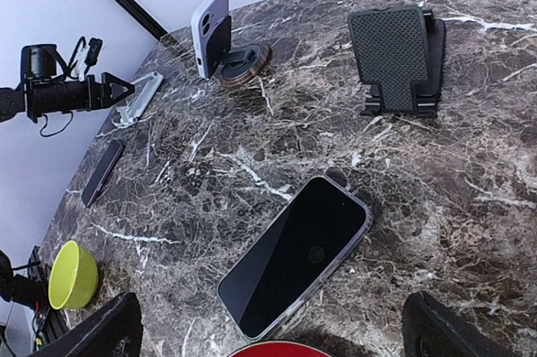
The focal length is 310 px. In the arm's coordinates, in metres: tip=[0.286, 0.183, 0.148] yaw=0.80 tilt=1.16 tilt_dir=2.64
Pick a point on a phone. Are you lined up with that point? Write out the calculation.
Phone: pixel (325, 221)
Where the gripper would land if lowered straight down: (377, 330)
Gap right in the image ≈ -0.028 m
Gap up in the image ≈ 0.092 m
Image right, in the arm's axes = (cos(yaw), sin(yaw)) = (cos(0.80), sin(0.80)) = (0.697, 0.717)
Image up, in the arm's axes = (-sin(yaw), cos(yaw)) = (-0.717, 0.697)
Move = gap right · image right + gap up · image up = -0.028 · (0.697, 0.717) + 0.092 · (-0.717, 0.697) = (-0.085, 0.044) m
New position = tip + move = (0.286, 0.183) + (-0.085, 0.044) = (0.201, 0.227) m
Distance to move = √((-0.085)² + 0.044²) = 0.096 m
Lined up (within 0.02 m)? 0.096 ≥ 0.02, so no
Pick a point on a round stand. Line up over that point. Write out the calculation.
Round stand: pixel (244, 63)
Where the gripper would land if lowered straight down: (377, 330)
Gap right in the image ≈ -0.124 m
Gap up in the image ≈ 0.363 m
Image right, in the arm's axes = (cos(yaw), sin(yaw)) = (cos(0.80), sin(0.80)) = (0.697, 0.717)
Image up, in the arm's axes = (-sin(yaw), cos(yaw)) = (-0.717, 0.697)
Move = gap right · image right + gap up · image up = -0.124 · (0.697, 0.717) + 0.363 · (-0.717, 0.697) = (-0.347, 0.164) m
New position = tip + move = (0.286, 0.183) + (-0.347, 0.164) = (-0.061, 0.347) m
Distance to move = √((-0.347)² + 0.164²) = 0.384 m
Lined up before moving (within 0.02 m)? 0.384 ≥ 0.02, so no
